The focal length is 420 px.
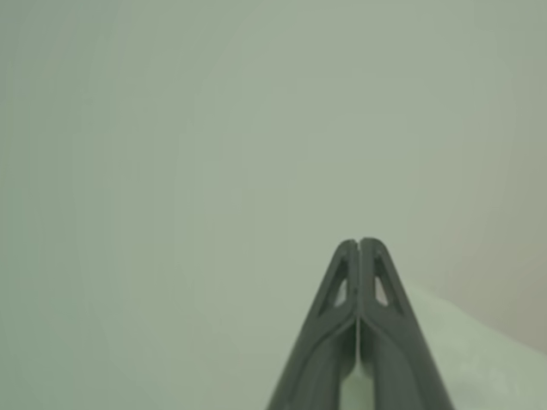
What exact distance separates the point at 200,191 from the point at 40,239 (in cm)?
11.5

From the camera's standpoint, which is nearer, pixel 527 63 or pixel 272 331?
pixel 272 331

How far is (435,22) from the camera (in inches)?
13.97

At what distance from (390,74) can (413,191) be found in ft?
0.33

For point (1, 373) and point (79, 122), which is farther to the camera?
point (79, 122)

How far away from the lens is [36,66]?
339 mm

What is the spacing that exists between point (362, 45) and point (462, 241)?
19.0 centimetres

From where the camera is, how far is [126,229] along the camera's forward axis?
0.33 m

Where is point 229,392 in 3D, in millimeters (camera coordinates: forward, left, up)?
(273, 29, -123)

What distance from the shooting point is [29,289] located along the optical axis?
1.018ft

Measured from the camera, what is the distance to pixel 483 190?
355 millimetres

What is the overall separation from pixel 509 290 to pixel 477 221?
77mm

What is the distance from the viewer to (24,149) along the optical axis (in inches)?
13.17

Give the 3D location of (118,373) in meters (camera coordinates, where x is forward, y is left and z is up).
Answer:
(0.274, 0.097, -0.107)

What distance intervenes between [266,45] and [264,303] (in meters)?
0.20

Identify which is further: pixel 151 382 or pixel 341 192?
pixel 341 192

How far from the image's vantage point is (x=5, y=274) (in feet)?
1.04

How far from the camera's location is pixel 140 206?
33.4cm

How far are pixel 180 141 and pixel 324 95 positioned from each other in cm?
11.9

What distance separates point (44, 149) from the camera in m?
0.34

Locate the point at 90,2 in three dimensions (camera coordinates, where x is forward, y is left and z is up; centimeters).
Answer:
(34.3, 13.2, 14.9)
